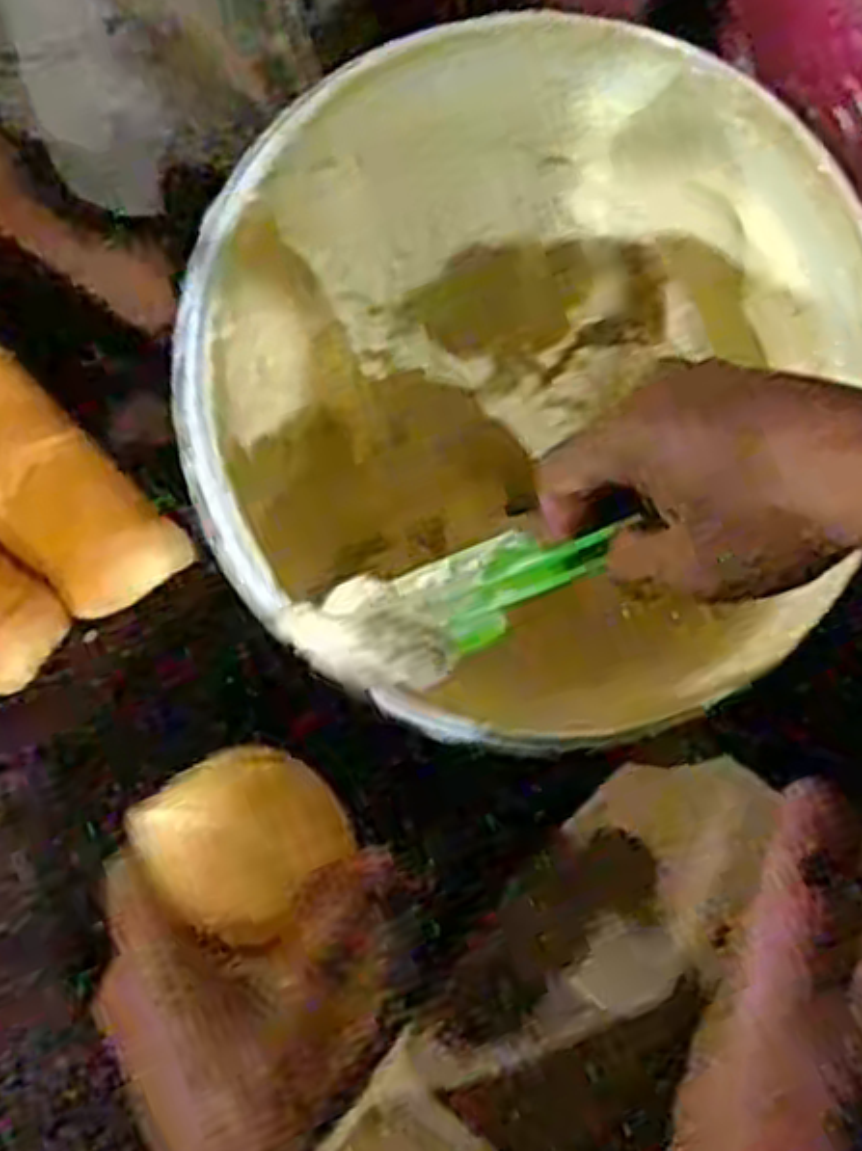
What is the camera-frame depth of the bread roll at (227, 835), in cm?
50.7
